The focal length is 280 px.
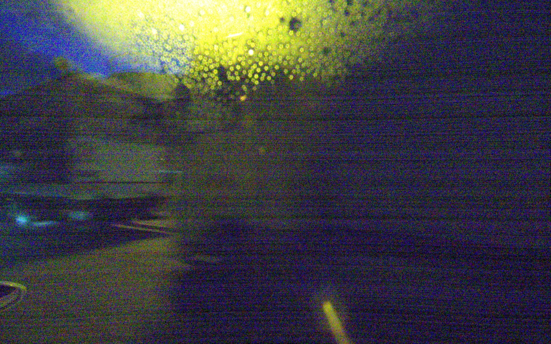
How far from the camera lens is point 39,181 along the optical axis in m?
7.04

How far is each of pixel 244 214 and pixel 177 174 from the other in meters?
1.51

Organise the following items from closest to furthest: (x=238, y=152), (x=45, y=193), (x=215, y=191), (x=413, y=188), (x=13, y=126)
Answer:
(x=413, y=188) → (x=238, y=152) → (x=215, y=191) → (x=45, y=193) → (x=13, y=126)

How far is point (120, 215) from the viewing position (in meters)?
7.78

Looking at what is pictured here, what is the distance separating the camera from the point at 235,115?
151 inches

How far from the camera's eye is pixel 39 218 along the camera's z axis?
275 inches

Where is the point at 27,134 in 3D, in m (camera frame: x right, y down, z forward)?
(-6.49, -1.07, 7.36)

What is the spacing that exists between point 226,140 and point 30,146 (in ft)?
21.1

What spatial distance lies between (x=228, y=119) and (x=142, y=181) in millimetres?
4709

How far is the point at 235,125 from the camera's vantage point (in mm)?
3773

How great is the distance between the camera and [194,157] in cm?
429

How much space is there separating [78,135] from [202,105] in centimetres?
398

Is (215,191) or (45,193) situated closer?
(215,191)

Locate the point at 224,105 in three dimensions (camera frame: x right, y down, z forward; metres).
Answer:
(-0.72, -0.98, 3.98)

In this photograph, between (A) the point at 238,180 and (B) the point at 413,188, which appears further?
(A) the point at 238,180

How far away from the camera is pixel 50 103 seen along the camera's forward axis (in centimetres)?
666

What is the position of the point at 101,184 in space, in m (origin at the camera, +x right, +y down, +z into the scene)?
(-4.08, 0.16, 6.60)

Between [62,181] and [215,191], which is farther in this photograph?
[62,181]

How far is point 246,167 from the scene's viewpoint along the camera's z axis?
3753mm

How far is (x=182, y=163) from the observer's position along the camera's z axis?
4.46 m

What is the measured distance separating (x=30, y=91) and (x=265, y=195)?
7.56 meters

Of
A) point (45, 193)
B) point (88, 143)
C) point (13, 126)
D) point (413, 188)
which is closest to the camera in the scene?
point (413, 188)

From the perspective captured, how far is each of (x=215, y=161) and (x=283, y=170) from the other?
114 cm
